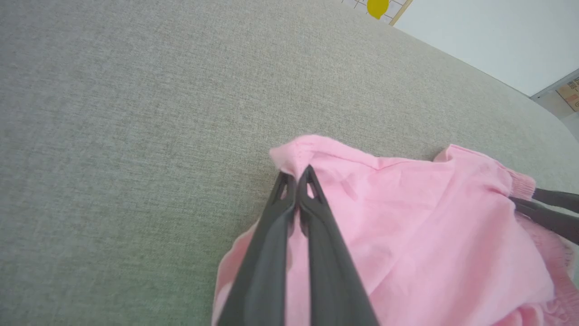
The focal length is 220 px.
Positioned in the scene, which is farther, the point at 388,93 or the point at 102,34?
the point at 388,93

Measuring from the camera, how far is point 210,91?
150 millimetres

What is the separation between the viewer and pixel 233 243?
0.382 ft

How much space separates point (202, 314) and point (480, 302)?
18.0 centimetres

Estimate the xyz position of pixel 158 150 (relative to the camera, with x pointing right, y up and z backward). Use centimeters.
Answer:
(-7.3, 0.2, -12.4)

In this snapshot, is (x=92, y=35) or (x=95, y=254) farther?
(x=92, y=35)

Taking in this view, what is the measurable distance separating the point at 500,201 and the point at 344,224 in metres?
0.172

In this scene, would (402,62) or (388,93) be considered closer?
(388,93)

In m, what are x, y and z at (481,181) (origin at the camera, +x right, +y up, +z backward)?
(0.181, -0.026, -0.198)

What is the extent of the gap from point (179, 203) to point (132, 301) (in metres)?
0.048

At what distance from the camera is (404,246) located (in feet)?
0.475

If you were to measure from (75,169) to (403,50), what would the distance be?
332mm

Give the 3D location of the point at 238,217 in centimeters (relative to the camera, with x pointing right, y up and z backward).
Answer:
(-2.8, -3.6, -12.4)

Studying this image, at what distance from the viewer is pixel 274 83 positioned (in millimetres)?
171

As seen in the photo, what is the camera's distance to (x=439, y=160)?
0.196m

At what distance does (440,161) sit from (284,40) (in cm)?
17.8

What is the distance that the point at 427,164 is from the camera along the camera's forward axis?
0.182m

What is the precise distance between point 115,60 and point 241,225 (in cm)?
13.1

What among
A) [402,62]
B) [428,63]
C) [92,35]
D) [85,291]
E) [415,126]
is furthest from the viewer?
[428,63]

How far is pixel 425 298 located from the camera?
13.7 cm

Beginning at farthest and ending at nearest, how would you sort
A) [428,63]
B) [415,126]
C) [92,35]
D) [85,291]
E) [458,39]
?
1. [458,39]
2. [428,63]
3. [415,126]
4. [92,35]
5. [85,291]

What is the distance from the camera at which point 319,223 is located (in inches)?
2.80

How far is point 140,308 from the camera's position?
9.7 centimetres
